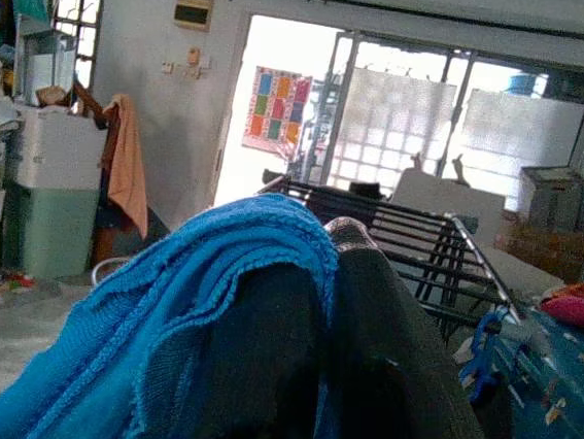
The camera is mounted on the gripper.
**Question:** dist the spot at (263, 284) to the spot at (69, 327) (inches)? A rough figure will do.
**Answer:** 2 inches.

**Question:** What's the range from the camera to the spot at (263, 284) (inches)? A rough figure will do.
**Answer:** 3 inches.

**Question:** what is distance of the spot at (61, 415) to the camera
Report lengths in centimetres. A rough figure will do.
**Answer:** 8 centimetres.

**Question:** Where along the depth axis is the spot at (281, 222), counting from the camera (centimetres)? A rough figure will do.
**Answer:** 7 centimetres.

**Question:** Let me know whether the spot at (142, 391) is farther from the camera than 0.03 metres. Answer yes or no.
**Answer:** Yes.

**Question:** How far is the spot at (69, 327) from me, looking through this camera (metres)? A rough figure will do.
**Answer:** 0.08 metres.

